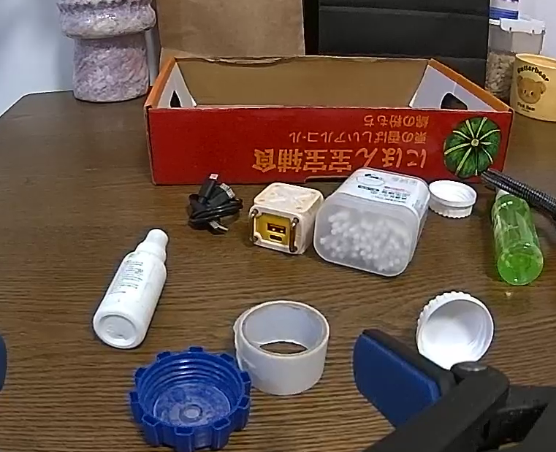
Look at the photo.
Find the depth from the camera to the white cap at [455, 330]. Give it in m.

0.278 m.

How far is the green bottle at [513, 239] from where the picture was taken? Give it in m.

0.350 m.

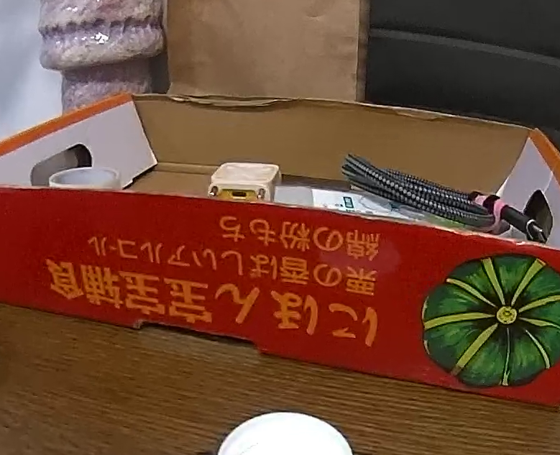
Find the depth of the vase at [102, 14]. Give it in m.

0.483 m.

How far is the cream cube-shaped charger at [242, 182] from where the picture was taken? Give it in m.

0.332 m.

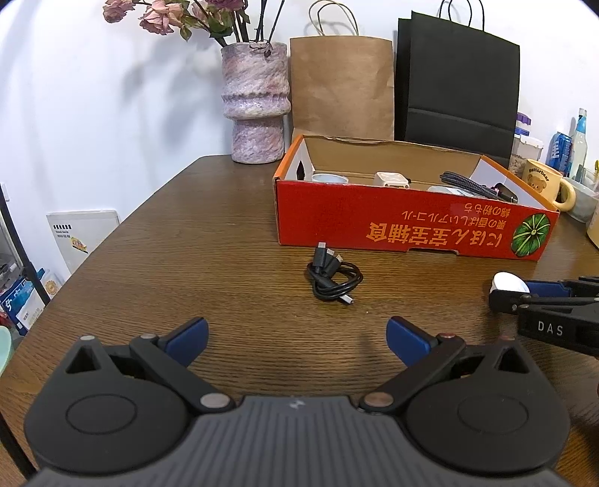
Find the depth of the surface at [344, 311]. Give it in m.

0.210 m.

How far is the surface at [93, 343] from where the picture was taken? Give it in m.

0.074 m.

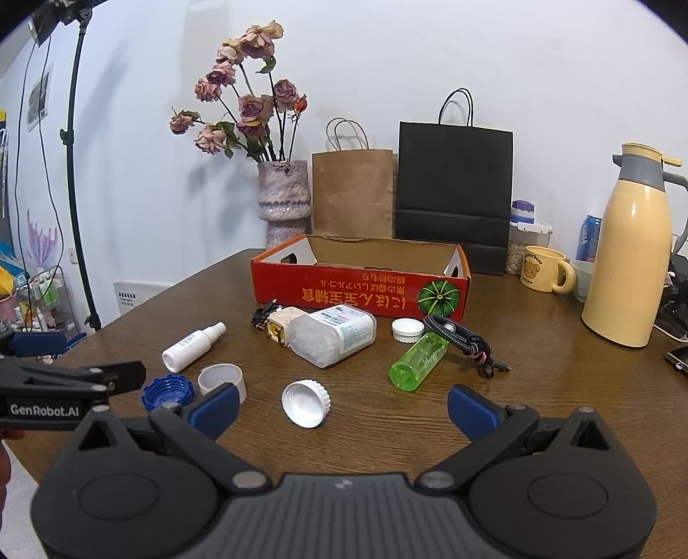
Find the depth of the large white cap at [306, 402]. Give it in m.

0.268 m.

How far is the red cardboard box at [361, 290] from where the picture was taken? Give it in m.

0.457 m.

